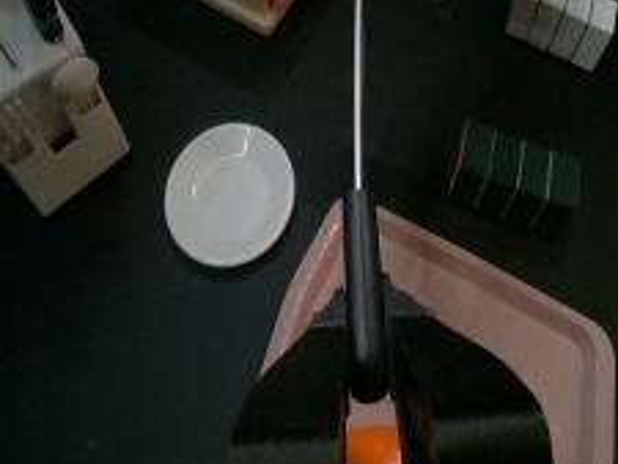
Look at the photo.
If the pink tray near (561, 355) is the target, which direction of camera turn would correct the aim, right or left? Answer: Right.
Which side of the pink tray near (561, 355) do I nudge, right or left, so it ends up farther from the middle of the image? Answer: Left.
